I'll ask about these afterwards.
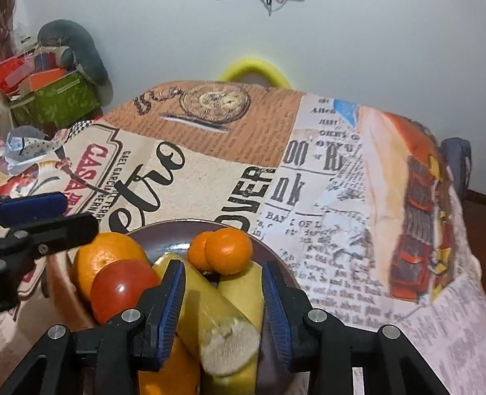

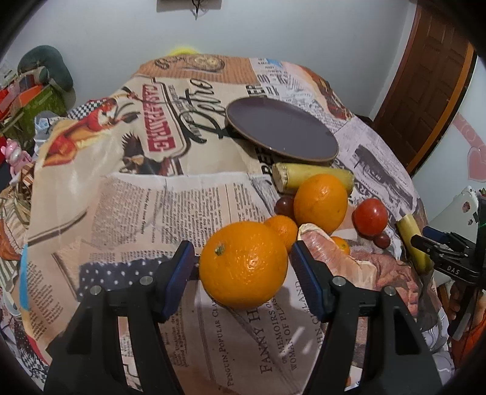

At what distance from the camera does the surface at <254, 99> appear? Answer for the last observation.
As far as I can tell, the surface at <254, 99> is 325 millimetres from the camera.

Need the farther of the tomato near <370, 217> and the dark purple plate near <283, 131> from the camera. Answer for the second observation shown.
Comparing the tomato near <370, 217> with the dark purple plate near <283, 131>, the object at greater depth is the dark purple plate.

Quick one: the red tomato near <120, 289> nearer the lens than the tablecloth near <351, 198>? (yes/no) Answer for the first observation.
Yes.

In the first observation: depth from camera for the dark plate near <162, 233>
The picture puts the dark plate near <162, 233> at a depth of 228 millimetres.

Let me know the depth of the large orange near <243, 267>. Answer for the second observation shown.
The camera is separated from the large orange near <243, 267> by 107 millimetres.

